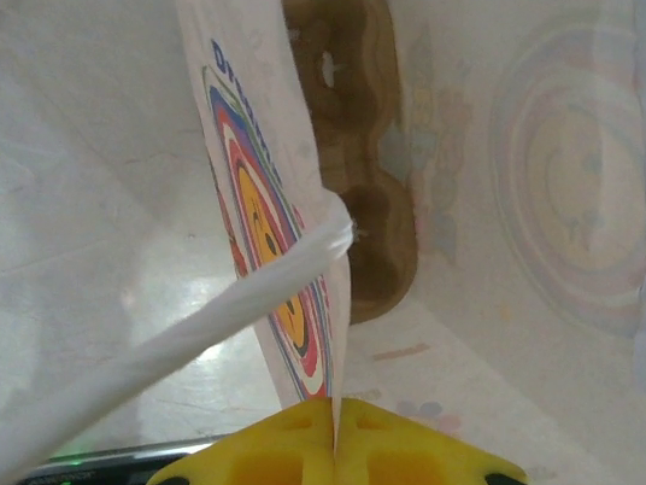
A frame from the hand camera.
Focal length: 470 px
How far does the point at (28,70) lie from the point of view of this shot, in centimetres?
28.4cm
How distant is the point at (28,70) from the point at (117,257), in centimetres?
12.7cm
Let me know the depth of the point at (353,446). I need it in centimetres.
7.1cm
